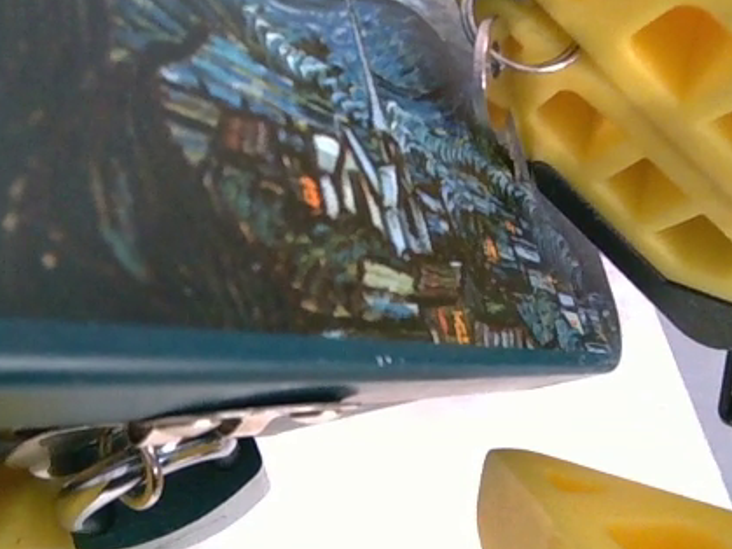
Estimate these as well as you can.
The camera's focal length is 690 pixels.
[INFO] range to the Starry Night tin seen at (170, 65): 4.8 cm
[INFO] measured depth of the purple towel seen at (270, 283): Purple towel not visible
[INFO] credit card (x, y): Credit card not found
